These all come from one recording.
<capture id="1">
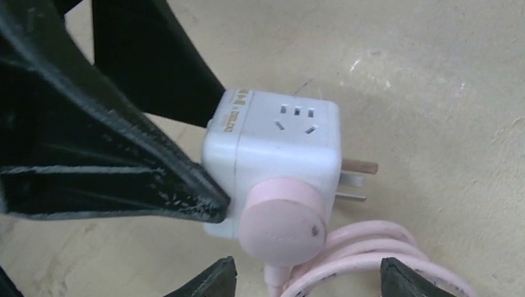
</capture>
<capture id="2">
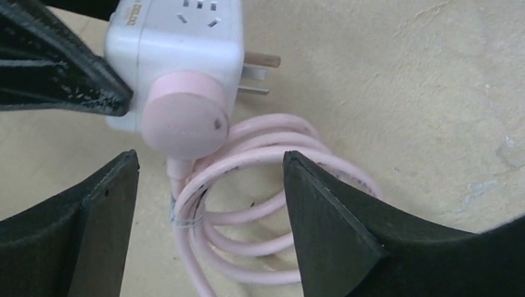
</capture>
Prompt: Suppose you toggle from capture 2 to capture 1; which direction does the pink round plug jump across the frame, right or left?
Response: right

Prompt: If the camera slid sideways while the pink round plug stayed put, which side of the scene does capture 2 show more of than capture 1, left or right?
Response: right

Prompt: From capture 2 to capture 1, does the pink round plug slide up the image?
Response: no

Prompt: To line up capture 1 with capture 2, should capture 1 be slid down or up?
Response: up

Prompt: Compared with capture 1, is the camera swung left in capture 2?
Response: no

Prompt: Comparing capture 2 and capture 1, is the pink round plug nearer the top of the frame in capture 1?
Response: no

